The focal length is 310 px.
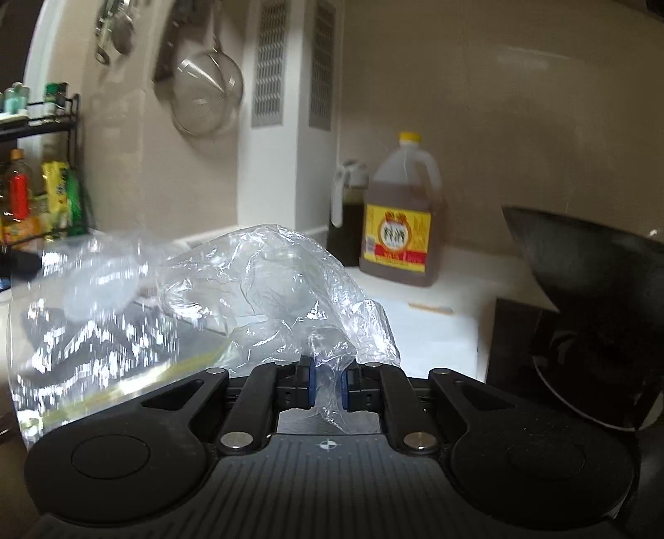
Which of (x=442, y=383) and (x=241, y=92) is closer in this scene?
(x=442, y=383)

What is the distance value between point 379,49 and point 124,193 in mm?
571

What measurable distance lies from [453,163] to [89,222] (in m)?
0.801

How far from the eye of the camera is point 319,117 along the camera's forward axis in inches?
21.69

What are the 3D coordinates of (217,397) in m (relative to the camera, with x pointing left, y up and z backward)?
(0.030, -0.032, -0.075)

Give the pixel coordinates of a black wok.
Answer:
(589, 299)

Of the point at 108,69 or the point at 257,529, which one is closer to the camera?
the point at 257,529

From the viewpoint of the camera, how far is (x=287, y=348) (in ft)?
0.435

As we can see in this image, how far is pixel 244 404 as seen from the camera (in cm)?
7.0

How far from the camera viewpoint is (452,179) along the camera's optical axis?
52.9cm

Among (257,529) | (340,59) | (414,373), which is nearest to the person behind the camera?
(257,529)

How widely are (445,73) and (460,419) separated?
2.016ft

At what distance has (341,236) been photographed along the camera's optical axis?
0.568m

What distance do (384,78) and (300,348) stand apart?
60.1 cm

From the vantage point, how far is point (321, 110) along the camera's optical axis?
0.549m

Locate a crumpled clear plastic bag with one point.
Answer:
(266, 286)

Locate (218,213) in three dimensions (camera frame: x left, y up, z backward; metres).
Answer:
(0.220, 0.128, -0.582)

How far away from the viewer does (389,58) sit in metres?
0.508

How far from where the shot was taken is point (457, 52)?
0.440 m
